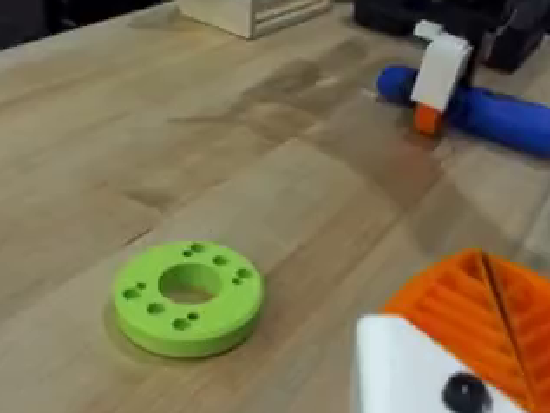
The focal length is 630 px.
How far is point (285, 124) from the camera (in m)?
0.604
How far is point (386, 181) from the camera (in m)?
0.546
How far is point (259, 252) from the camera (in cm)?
44.6
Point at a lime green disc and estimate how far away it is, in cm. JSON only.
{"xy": [188, 287], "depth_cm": 39.9}
